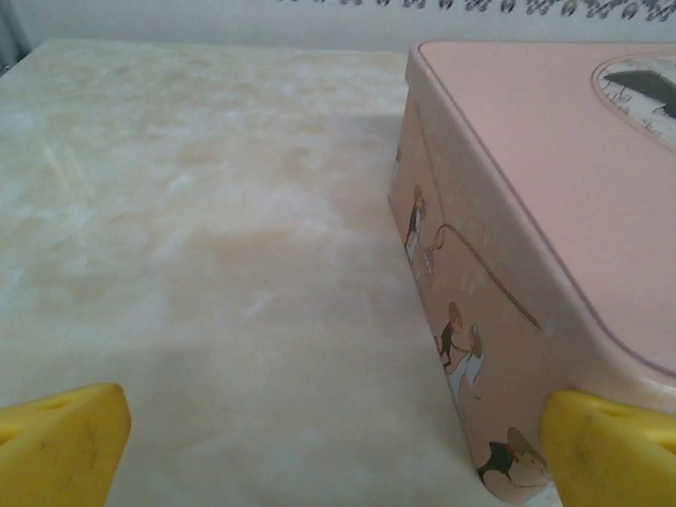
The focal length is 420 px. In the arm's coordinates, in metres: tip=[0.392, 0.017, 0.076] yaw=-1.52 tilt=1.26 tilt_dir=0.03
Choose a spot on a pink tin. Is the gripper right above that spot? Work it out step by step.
Pink tin: at (533, 195)
Where the gripper would land: (319, 494)
Offset right in the picture ≈ 0.054 m
Offset up in the picture ≈ 0.052 m
Picture right, in the arm's axes = (cos(yaw), sin(yaw)) = (cos(-1.52), sin(-1.52)) = (0.051, -0.999)
Picture up, in the arm's axes = (-sin(yaw), cos(yaw)) = (0.999, 0.051)
Move = offset right * picture right + offset up * picture up = 0.054 * (0.051, -0.999) + 0.052 * (0.999, 0.051) = (0.055, -0.051) m
Goal = tip + move = (0.392, 0.017) + (0.055, -0.051) = (0.447, -0.034) m
Distance to move = sqrt(0.055^2 + (-0.051)^2) = 0.075 m
Lined up (within 0.02 m)? 0.075 >= 0.02, so no
